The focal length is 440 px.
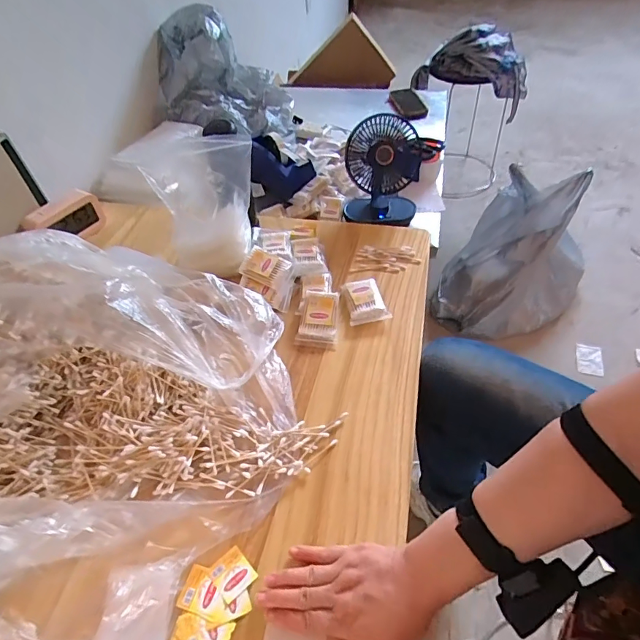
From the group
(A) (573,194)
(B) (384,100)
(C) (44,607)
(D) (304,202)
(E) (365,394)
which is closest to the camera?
(C) (44,607)

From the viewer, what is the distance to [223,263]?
0.76 m

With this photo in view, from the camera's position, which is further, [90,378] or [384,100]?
[384,100]

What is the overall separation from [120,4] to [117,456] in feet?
3.82

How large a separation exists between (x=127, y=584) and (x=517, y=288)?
114.4 centimetres

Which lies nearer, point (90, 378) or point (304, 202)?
point (90, 378)

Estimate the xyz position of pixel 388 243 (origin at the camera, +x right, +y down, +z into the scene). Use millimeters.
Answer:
(137, -154, 883)

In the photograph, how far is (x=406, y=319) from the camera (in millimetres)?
693

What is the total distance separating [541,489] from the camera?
0.36 meters

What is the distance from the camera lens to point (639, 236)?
153.2 centimetres

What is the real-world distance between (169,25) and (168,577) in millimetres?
1340

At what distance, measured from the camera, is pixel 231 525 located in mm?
493

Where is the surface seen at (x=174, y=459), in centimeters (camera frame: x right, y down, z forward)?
(-17.4, 16.6, 52.4)

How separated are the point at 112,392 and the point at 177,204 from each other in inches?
11.43

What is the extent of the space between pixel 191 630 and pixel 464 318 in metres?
1.06

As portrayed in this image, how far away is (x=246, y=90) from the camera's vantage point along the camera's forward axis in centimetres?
129.1

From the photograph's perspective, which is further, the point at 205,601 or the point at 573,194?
the point at 573,194

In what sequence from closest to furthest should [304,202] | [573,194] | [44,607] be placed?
[44,607]
[304,202]
[573,194]

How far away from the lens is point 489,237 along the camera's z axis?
127.9 centimetres

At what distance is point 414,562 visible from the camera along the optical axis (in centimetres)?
41.0

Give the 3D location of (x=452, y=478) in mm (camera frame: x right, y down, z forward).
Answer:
(225, 270, 745)

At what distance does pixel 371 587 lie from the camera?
1.373ft

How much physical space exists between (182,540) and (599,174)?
1943 millimetres
